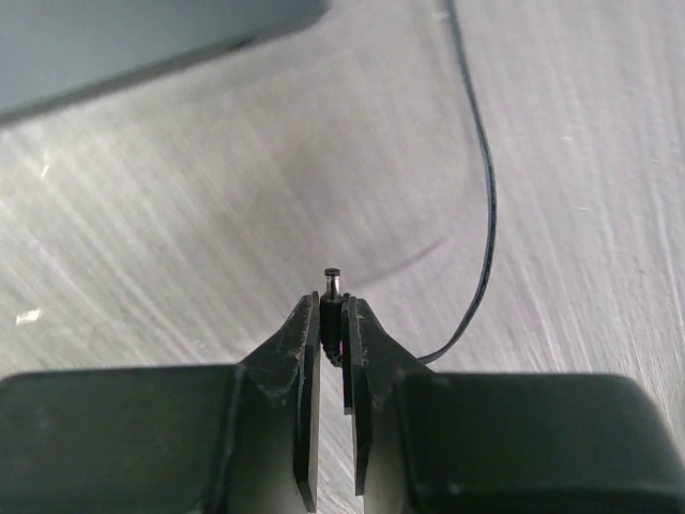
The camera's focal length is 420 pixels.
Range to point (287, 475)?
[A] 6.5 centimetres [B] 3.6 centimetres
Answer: A
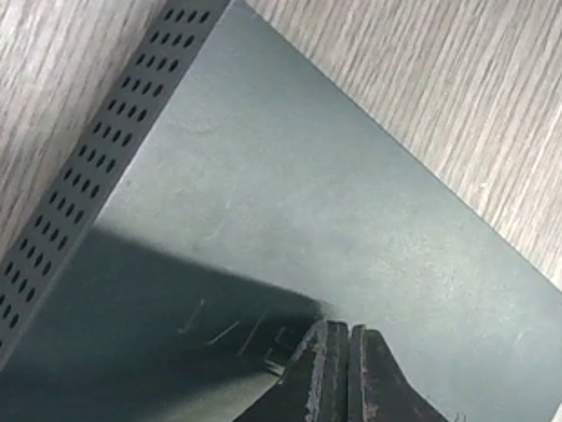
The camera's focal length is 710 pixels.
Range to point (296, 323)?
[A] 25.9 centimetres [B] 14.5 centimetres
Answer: B
